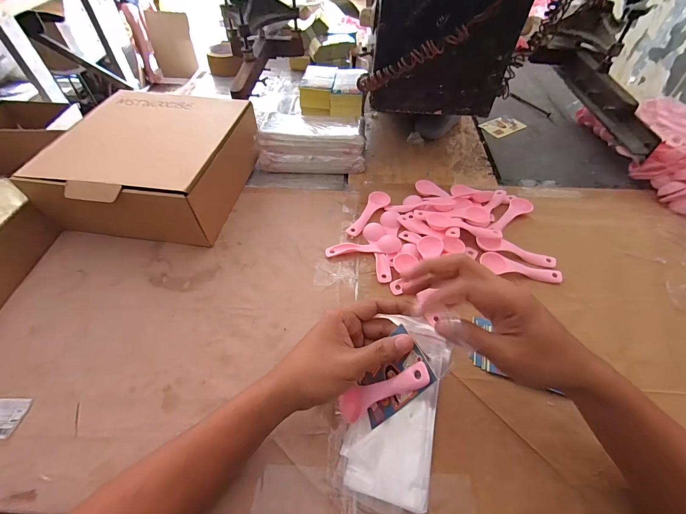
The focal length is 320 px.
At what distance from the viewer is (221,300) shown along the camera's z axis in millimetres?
435

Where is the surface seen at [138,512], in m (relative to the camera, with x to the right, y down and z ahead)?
(-0.160, 0.201, 0.253)

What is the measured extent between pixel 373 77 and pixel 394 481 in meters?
0.52

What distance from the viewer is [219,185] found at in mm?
488

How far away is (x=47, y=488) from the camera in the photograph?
1.024 ft

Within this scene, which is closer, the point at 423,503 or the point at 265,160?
the point at 423,503

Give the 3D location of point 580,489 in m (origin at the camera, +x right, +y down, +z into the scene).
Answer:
(0.235, 0.231, 0.319)

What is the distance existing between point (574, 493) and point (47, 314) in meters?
0.64

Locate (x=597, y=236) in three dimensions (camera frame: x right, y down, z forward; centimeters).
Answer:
(38.9, -3.2, 49.3)

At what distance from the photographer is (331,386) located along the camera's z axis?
291mm

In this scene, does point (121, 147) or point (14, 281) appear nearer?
point (14, 281)

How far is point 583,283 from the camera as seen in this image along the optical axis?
0.46m

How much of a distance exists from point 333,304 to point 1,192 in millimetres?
684

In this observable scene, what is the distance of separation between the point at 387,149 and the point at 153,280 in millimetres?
487

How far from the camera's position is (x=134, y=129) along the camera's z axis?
0.53 meters

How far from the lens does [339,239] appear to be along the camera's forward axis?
1.639 ft

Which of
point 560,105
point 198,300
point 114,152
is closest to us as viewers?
point 198,300

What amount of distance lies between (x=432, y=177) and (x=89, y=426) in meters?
0.61

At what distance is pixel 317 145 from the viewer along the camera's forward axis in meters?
0.58

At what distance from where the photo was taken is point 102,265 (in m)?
0.47

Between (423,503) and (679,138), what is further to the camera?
(679,138)

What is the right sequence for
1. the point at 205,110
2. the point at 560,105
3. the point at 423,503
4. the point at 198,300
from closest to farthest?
1. the point at 423,503
2. the point at 198,300
3. the point at 205,110
4. the point at 560,105

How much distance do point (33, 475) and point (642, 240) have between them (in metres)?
0.82
